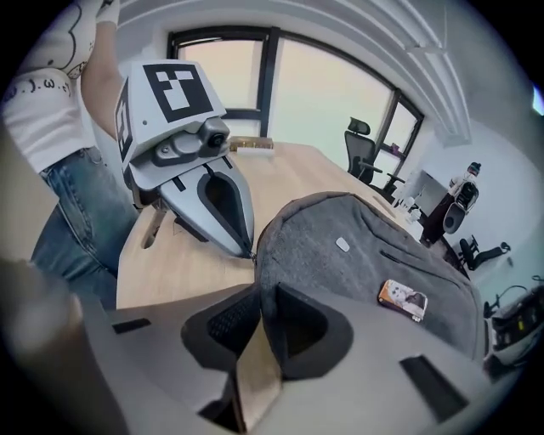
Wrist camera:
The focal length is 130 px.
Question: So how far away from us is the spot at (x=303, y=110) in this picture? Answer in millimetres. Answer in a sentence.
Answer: The spot at (x=303, y=110) is at a depth of 1068mm.

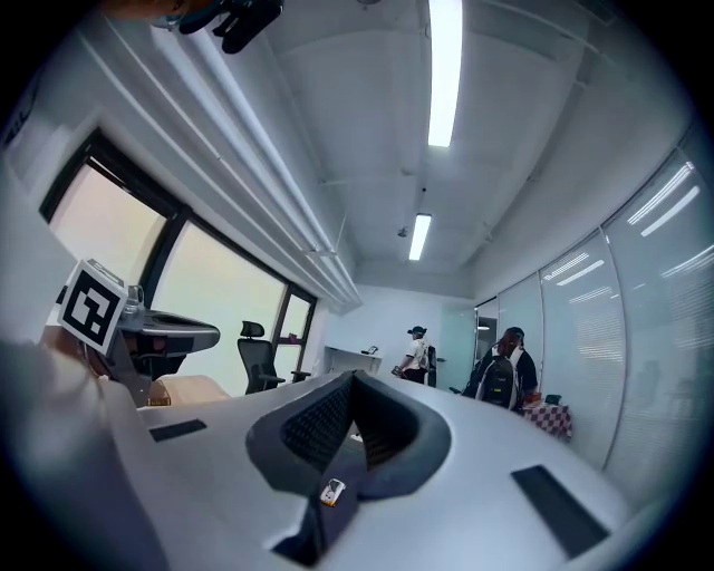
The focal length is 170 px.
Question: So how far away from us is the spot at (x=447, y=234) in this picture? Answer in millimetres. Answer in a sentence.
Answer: The spot at (x=447, y=234) is at a depth of 2952mm.

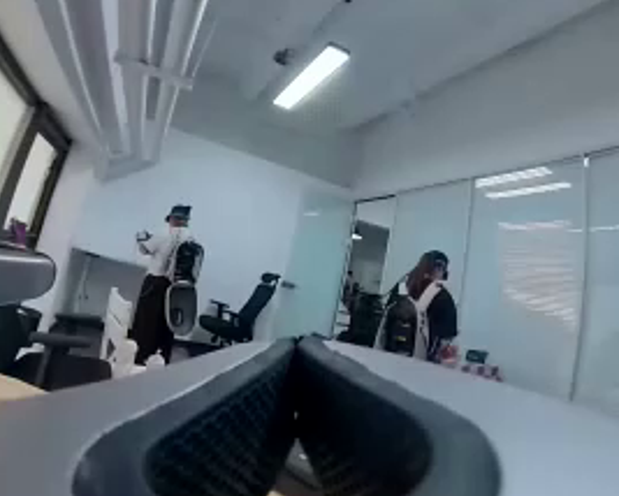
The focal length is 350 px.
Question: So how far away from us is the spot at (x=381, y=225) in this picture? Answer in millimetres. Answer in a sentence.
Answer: The spot at (x=381, y=225) is at a depth of 4318mm.

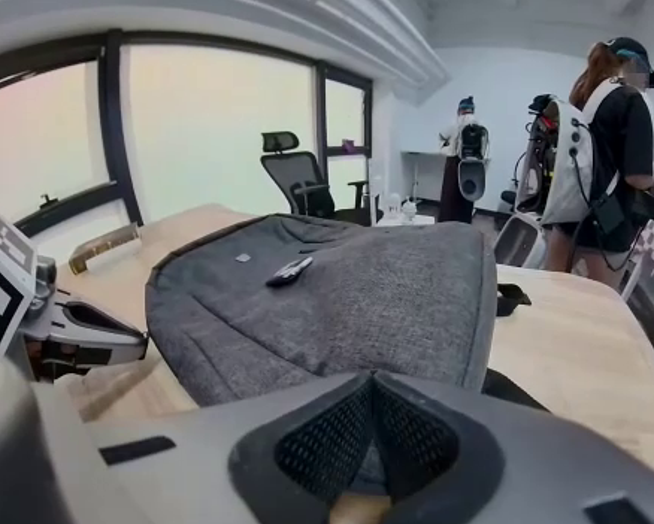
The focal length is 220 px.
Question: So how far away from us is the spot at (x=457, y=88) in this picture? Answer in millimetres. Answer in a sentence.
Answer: The spot at (x=457, y=88) is at a depth of 2324mm.

